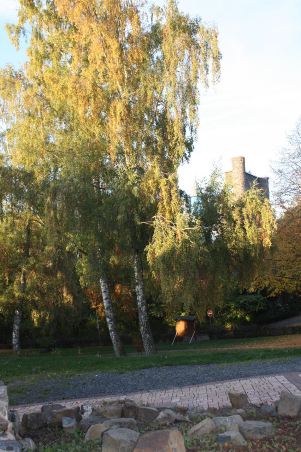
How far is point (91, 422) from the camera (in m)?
6.891
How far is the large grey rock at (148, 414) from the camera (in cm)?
694.9
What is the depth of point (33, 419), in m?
6.992
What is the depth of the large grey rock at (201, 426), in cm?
612.5
